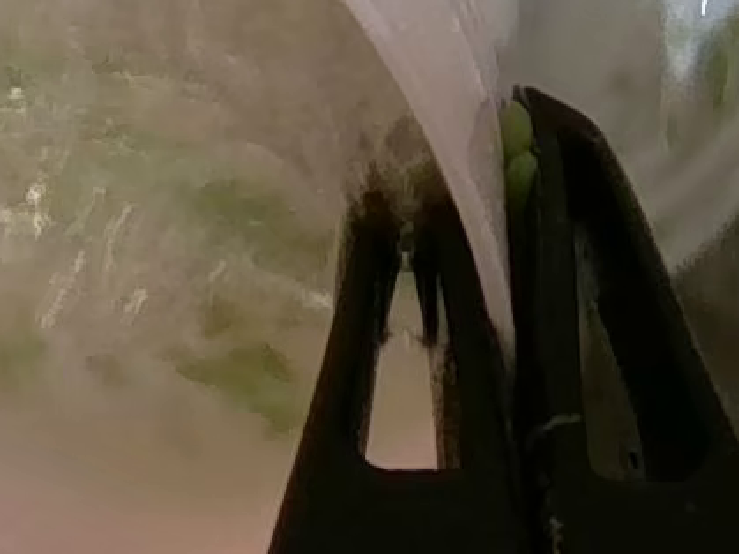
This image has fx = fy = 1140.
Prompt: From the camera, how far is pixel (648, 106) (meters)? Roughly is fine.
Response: It's 0.40m away.

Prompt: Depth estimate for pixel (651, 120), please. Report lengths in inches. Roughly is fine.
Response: Looks like 16in.

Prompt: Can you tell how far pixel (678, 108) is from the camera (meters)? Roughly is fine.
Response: Around 0.39m.

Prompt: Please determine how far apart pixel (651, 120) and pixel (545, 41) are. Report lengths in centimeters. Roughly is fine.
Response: Approximately 5cm.

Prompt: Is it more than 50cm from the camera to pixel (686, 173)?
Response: nope

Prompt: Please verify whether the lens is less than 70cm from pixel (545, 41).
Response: yep

